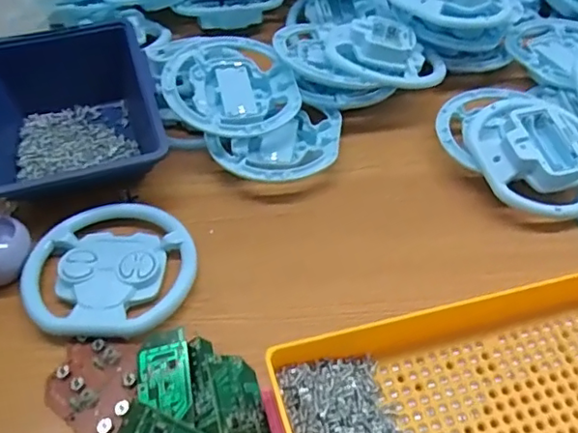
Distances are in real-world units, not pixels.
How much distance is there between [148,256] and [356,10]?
0.318m

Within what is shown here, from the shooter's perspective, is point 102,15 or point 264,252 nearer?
point 264,252

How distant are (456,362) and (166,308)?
167 mm

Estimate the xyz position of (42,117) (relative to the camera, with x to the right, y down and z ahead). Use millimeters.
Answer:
(-199, -80, 462)

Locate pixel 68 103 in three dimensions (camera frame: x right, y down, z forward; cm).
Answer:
(-18.1, -9.2, 47.0)

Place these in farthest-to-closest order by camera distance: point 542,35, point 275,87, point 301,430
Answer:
point 542,35 → point 275,87 → point 301,430

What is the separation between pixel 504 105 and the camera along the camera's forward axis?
430mm

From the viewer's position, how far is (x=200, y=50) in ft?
1.502

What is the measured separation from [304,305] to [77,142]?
0.220 m

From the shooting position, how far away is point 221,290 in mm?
364

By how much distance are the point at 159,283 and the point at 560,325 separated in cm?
23.6

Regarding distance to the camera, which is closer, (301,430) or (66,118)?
(301,430)

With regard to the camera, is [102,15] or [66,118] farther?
[102,15]

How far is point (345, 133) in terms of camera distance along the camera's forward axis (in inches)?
18.37

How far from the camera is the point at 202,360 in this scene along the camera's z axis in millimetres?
312

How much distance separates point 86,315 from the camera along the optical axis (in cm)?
33.6

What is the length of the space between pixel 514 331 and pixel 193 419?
18.1cm

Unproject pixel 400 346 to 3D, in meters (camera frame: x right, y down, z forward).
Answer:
(0.061, 0.071, 0.315)

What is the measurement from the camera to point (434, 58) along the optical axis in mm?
485

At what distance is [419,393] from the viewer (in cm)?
29.7

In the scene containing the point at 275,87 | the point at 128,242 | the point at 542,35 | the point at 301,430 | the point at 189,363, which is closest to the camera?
the point at 301,430

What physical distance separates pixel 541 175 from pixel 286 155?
0.179m

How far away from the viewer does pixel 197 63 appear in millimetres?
451
